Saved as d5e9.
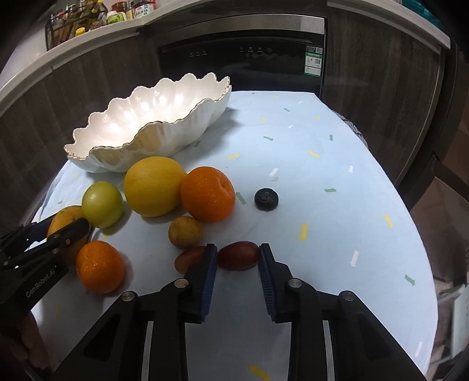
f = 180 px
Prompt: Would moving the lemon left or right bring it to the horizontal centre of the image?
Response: right

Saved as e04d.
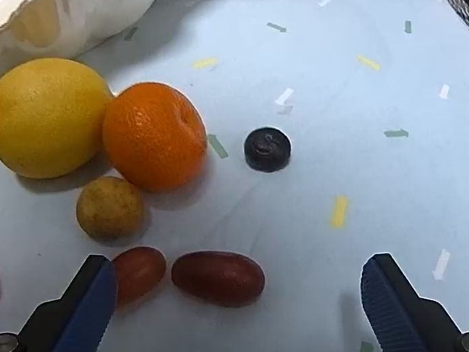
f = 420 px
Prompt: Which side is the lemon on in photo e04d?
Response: left

